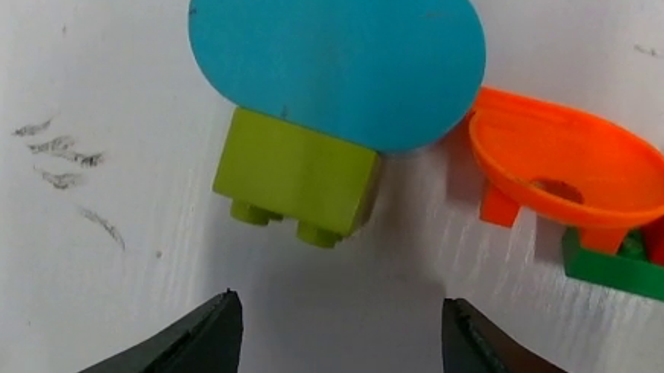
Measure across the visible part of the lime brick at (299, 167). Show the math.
Actual size: about 1.9 cm
Endpoints: (283, 218), (312, 131)
Size in pixels = sqrt((312 - 283)^2 + (218 - 131)^2) = 92 px
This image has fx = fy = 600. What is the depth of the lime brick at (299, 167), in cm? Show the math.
Depth = focal length * actual size / size in pixels = 600 * 1.9 / 92 = 12.4 cm
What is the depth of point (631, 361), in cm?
15.5
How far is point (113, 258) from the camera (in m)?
0.163
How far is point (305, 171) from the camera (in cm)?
12.5
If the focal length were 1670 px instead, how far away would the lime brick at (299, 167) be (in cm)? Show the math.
Depth = focal length * actual size / size in pixels = 1670 * 1.9 / 92 = 34.5 cm
